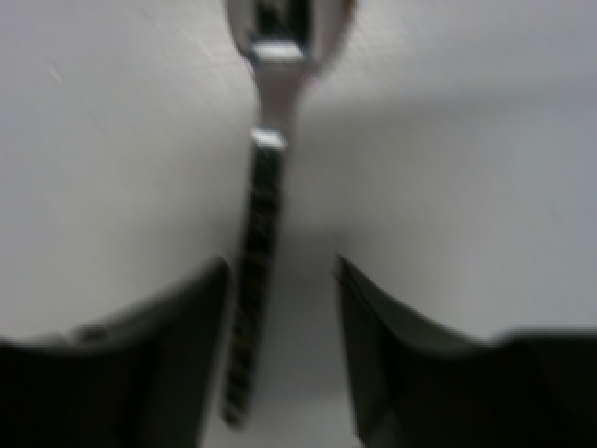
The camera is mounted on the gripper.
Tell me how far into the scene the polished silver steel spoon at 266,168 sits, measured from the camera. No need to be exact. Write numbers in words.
thirteen centimetres

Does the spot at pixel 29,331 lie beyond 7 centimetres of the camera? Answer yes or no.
yes

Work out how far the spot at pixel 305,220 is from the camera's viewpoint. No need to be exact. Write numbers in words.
fifteen centimetres

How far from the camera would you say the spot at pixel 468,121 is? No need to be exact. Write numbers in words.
thirteen centimetres

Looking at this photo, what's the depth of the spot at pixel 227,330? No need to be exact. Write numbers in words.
sixteen centimetres

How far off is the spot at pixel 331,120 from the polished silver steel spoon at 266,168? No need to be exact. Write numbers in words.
three centimetres

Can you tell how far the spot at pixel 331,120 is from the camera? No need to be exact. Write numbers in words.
thirteen centimetres

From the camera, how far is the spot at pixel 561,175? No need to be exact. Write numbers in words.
fourteen centimetres

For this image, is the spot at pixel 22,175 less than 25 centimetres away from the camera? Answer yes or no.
yes

